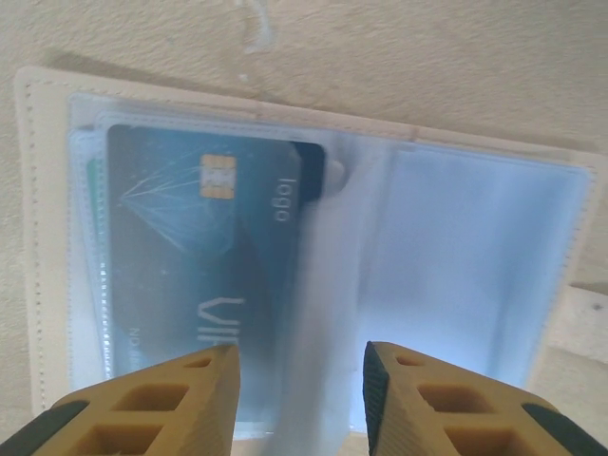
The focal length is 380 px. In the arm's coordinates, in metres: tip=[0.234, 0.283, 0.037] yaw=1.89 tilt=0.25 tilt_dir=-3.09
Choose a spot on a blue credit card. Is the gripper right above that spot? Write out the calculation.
Blue credit card: at (210, 247)
Going straight down, the gripper lands at: (300, 321)
Offset right in the image ~ -0.024 m
Offset up in the image ~ 0.026 m
Image right, in the arm's axes = (cos(yaw), sin(yaw)) = (cos(1.89), sin(1.89)) = (-0.314, 0.949)
Image up, in the arm's axes = (-sin(yaw), cos(yaw)) = (-0.949, -0.314)
Move = offset right * image right + offset up * image up = -0.024 * (-0.314, 0.949) + 0.026 * (-0.949, -0.314) = (-0.017, -0.031) m
Goal = tip + move = (0.234, 0.283) + (-0.017, -0.031) = (0.217, 0.252) m
Distance to move = sqrt((-0.017)**2 + (-0.031)**2) = 0.035 m
Lined up (within 0.02 m)? 0.035 >= 0.02, so no
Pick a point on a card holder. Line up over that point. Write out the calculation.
Card holder: at (38, 238)
Going straight down, the gripper lands at: (300, 321)
Offset right in the image ~ -0.077 m
Offset up in the image ~ 0.026 m
Image right, in the arm's axes = (cos(yaw), sin(yaw)) = (cos(1.89), sin(1.89)) = (-0.314, 0.949)
Image up, in the arm's axes = (-sin(yaw), cos(yaw)) = (-0.949, -0.314)
Move = offset right * image right + offset up * image up = -0.077 * (-0.314, 0.949) + 0.026 * (-0.949, -0.314) = (0.000, -0.081) m
Goal = tip + move = (0.234, 0.283) + (0.000, -0.081) = (0.234, 0.202) m
Distance to move = sqrt(0.000**2 + (-0.081)**2) = 0.081 m
Already lined up (within 0.02 m)? 0.081 >= 0.02, so no
